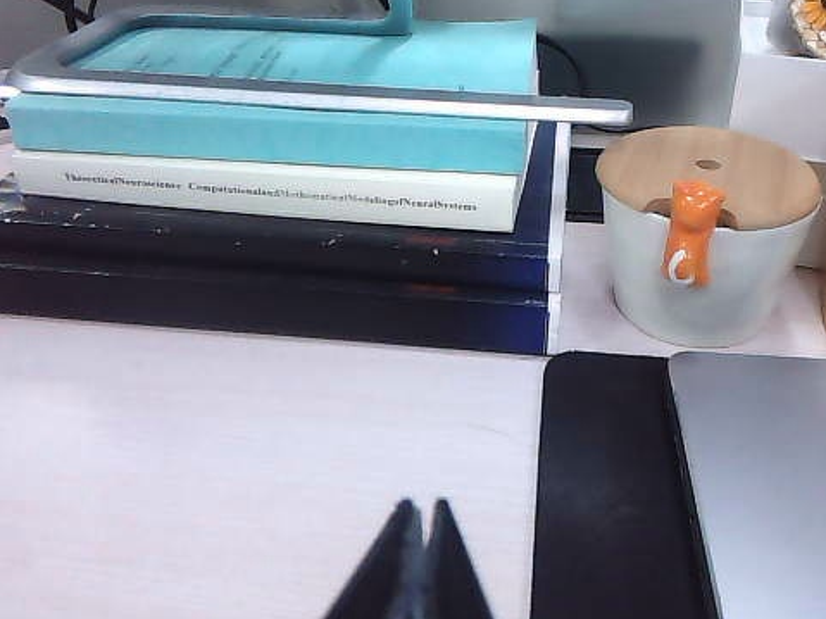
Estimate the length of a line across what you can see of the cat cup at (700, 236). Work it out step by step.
Physical span ≈ 8.8 cm
Edges: (606, 236), (804, 236)
Span in the image = 804 − 606 = 198 px
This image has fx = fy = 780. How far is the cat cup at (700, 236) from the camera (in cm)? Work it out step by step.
Depth = focal length × physical span / span in the image = 780 × 8.8 / 198 = 34.7 cm
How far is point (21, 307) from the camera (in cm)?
38.2
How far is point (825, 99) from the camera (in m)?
0.396
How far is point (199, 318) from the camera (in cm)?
37.6
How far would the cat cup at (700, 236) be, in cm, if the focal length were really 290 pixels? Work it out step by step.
Depth = focal length × physical span / span in the image = 290 × 8.8 / 198 = 12.9 cm
